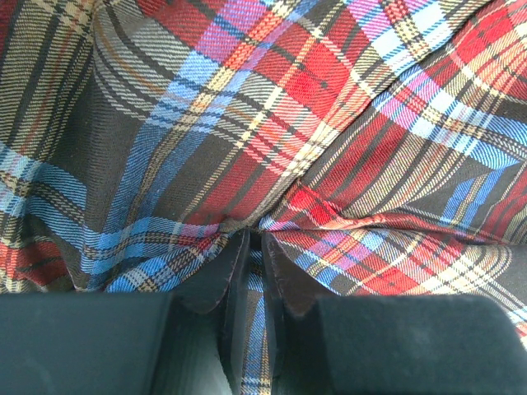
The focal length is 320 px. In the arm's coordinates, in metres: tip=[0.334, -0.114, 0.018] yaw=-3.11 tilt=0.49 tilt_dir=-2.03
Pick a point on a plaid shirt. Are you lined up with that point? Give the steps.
Plaid shirt: pixel (354, 129)
Spot straight below the gripper: (253, 239)
Error right in the image ~ 0.038 m
Error up in the image ~ 0.052 m
Image right, in the arm's axes = (cos(yaw), sin(yaw)) = (cos(-3.11), sin(-3.11)) = (-1.000, -0.032)
Image up, in the arm's axes = (-sin(yaw), cos(yaw)) = (0.032, -1.000)
Move = error right * image right + error up * image up = 0.038 * (-1.000, -0.032) + 0.052 * (0.032, -1.000) = (-0.036, -0.053) m
New position = tip + move = (0.334, -0.114) + (-0.036, -0.053) = (0.298, -0.167) m
Length of the move = sqrt((-0.036)**2 + (-0.053)**2) = 0.064 m
Lined up (within 0.02 m)? 0.064 >= 0.02, so no
